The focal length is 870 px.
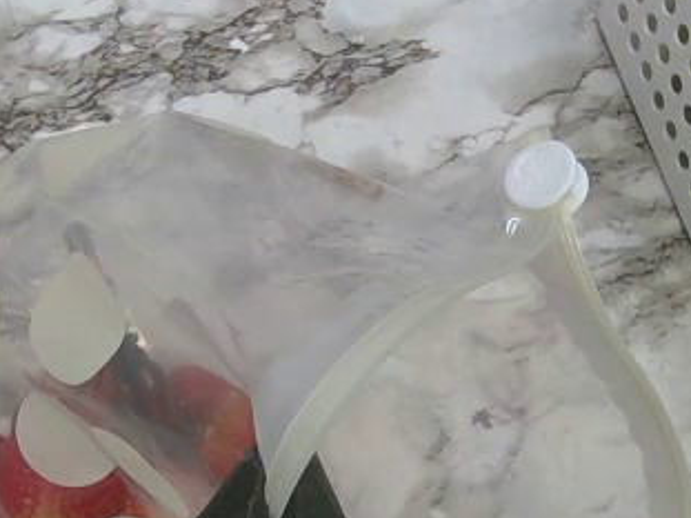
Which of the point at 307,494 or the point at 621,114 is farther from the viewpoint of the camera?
the point at 621,114

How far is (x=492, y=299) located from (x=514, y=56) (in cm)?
12.0

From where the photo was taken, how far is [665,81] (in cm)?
39.8

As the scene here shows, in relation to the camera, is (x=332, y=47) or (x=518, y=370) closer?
(x=518, y=370)

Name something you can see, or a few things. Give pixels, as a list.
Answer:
- zip-top bag (161,290)
- zipper (654,456)

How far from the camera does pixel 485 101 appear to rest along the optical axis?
41.6 cm

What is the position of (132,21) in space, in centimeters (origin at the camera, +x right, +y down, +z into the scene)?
(-9.4, -10.4, 39.3)

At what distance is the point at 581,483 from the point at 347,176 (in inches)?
6.55

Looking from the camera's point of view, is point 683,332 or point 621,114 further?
point 621,114

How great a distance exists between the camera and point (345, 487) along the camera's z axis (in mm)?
350

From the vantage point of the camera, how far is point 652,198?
0.419 metres

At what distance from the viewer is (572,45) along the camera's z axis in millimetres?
435

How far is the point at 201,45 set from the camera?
0.396m

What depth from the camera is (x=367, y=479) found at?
0.353m

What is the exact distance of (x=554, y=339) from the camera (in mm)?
388

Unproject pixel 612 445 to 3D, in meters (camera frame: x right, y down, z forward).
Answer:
(0.117, 0.082, 0.379)

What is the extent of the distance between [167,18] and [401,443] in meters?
0.212

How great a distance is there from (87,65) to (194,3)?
56 millimetres
